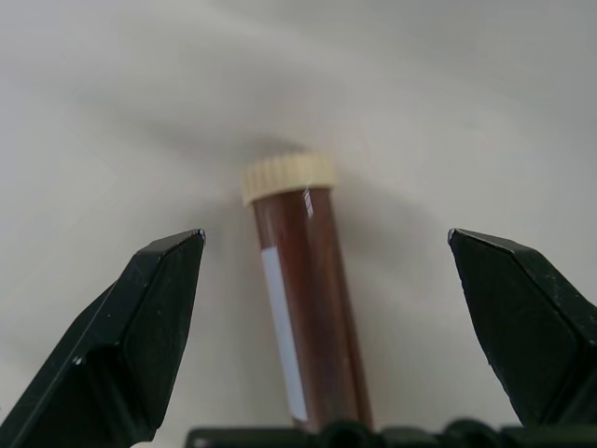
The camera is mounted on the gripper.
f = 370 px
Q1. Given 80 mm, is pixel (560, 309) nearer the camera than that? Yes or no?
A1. Yes

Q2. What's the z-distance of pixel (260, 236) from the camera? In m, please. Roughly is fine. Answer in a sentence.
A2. The camera is separated from pixel (260, 236) by 0.13 m.

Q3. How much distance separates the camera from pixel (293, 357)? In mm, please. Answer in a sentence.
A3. The estimated depth of pixel (293, 357) from the camera is 121 mm.

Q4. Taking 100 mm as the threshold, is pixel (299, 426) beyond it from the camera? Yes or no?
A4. Yes

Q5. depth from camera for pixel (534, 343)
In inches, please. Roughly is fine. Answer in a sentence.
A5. The distance from the camera to pixel (534, 343) is 3 in.

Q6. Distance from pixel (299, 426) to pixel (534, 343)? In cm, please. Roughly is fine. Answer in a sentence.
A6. The straight-line distance between pixel (534, 343) and pixel (299, 426) is 8 cm.

